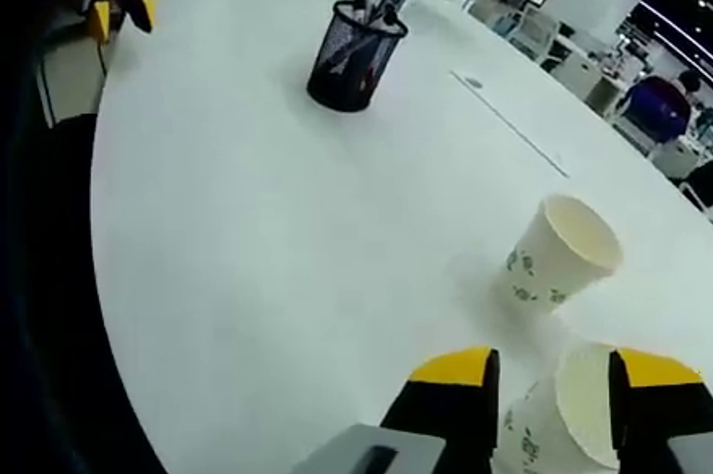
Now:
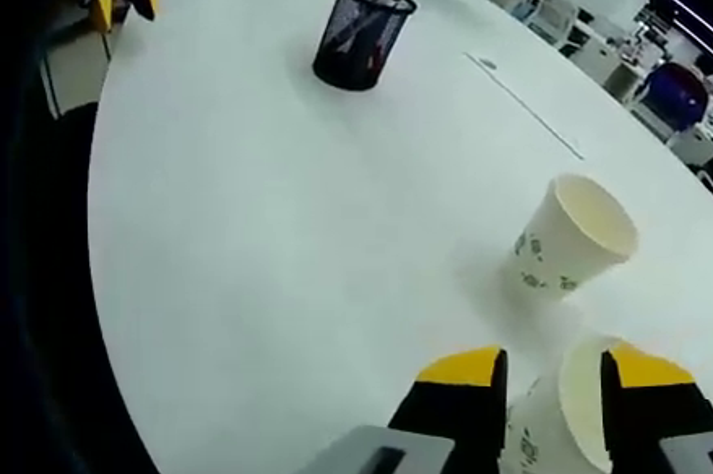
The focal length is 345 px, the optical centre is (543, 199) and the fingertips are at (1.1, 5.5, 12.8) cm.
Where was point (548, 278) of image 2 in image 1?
[539, 291]
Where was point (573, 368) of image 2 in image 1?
[570, 372]
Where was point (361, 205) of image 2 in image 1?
[359, 223]
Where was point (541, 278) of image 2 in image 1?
[532, 291]
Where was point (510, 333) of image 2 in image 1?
[504, 342]
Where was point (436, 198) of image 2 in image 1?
[429, 216]
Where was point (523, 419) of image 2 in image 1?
[524, 420]
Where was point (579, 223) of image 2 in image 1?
[567, 240]
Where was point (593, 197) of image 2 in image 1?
[580, 216]
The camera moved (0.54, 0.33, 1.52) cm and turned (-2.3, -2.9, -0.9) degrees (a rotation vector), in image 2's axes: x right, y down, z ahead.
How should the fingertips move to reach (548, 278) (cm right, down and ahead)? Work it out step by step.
Match in image 1: (539, 291)
Lens distortion: small
With the camera's turn undone = (539, 291) rotated by (2.3, 2.9, 0.9) degrees = (555, 276)
Shift in x = 555 - 548 = 7 px, too small to triangulate
Estimated depth ≈ 22.7 cm
Right of the camera = (x - centre x) * depth / focal length = (548 - 543) * 22.7 / 345 = 0.3 cm
Down from the camera = (y - centre y) * depth / focal length = (278 - 199) * 22.7 / 345 = 5.2 cm
From the fingertips = (right, down, depth) - fingertips = (0.3, 5.2, 22.7) - (1.1, 5.5, 12.8) = (-0.8, -0.3, 9.9) cm
Between the fingers? no
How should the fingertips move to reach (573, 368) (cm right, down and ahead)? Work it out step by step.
Match in image 1: (570, 372)
Lens distortion: too large to triangulate
Estimated depth ≈ 13.0 cm
Right of the camera ≈ 1.2 cm
Down from the camera ≈ 7.0 cm
From the fingertips = (right, down, depth) - fingertips = (1.2, 7.0, 13.0) - (1.1, 5.5, 12.8) = (0.1, 1.5, 0.2) cm
Between the fingers? maybe
